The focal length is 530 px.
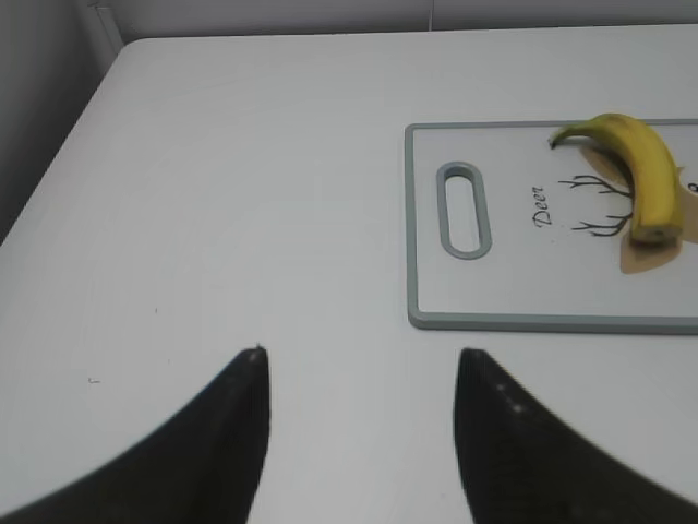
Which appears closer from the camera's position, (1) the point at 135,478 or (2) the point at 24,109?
(1) the point at 135,478

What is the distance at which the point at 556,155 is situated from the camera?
0.495 meters

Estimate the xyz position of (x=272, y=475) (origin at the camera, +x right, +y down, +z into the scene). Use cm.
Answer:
(-5.0, 14.1, 33.1)

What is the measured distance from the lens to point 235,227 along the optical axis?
0.469 metres

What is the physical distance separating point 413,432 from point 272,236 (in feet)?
0.669

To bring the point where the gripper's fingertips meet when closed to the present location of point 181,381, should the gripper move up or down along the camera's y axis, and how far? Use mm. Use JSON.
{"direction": "down", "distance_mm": 62}

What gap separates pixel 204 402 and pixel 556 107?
0.539 m

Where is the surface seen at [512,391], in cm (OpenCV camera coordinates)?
(2.8, 2.6, 9.6)

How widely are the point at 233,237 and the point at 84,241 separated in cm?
13.2

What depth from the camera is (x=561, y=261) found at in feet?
1.368

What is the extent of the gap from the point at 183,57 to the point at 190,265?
34.0 cm

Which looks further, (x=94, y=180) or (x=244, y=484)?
(x=94, y=180)

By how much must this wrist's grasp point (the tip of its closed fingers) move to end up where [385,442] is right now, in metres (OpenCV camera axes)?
(0.019, 0.092, 0.219)

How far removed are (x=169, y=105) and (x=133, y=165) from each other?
101 millimetres

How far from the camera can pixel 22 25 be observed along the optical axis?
0.571 metres

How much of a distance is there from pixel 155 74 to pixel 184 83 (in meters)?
0.046

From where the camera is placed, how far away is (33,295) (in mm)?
435

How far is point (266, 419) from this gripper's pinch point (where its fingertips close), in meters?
0.022

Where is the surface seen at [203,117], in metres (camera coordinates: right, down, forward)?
(-0.161, -0.139, 0.580)

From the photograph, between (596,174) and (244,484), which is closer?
(244,484)

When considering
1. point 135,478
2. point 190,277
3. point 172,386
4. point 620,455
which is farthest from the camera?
point 190,277

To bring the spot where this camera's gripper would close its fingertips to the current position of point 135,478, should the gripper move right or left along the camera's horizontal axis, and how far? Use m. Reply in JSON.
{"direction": "left", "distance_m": 0.031}

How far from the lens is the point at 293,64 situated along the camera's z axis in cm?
63.5

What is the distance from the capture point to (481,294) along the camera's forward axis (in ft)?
1.321

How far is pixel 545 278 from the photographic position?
0.407m

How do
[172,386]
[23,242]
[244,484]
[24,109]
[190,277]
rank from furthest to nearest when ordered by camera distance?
1. [24,109]
2. [23,242]
3. [190,277]
4. [172,386]
5. [244,484]

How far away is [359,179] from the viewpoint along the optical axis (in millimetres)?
499
